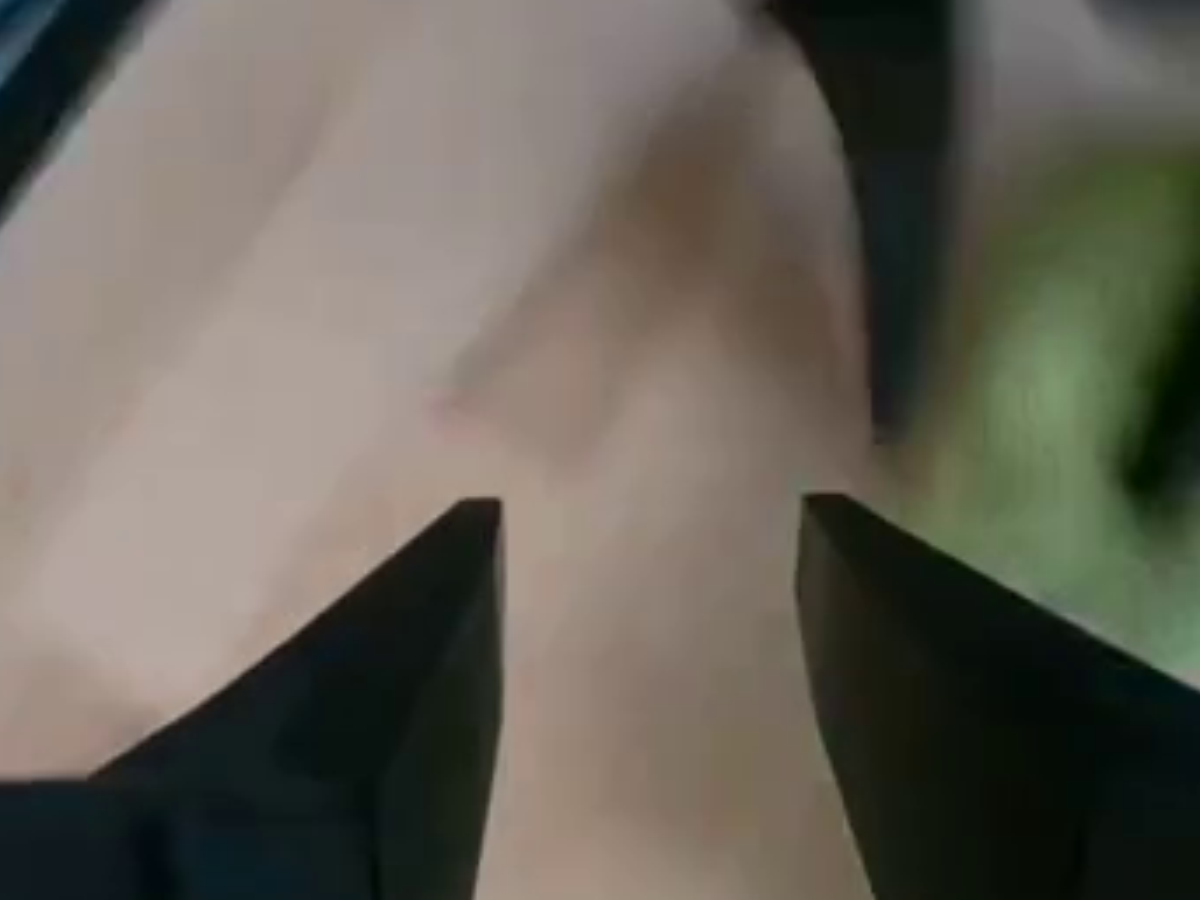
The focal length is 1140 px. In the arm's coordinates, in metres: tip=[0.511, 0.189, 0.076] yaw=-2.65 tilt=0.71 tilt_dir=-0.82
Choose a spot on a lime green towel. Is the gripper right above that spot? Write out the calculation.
Lime green towel: pixel (1191, 586)
Going straight down, the gripper lands at: (706, 620)
Error right in the image ≈ 0.072 m
Error up in the image ≈ 0.003 m
Image right, in the arm's axes = (cos(yaw), sin(yaw)) = (cos(-2.65), sin(-2.65)) = (-0.882, -0.472)
Image up, in the arm's axes = (-sin(yaw), cos(yaw)) = (0.472, -0.882)
Move = error right * image right + error up * image up = 0.072 * (-0.882, -0.472) + 0.003 * (0.472, -0.882) = (-0.062, -0.037) m
Goal = tip + move = (0.511, 0.189) + (-0.062, -0.037) = (0.449, 0.152) m
Length of the move = sqrt((-0.062)^2 + (-0.037)^2) = 0.072 m
Lined up (within 0.02 m)? 0.072 >= 0.02, so no
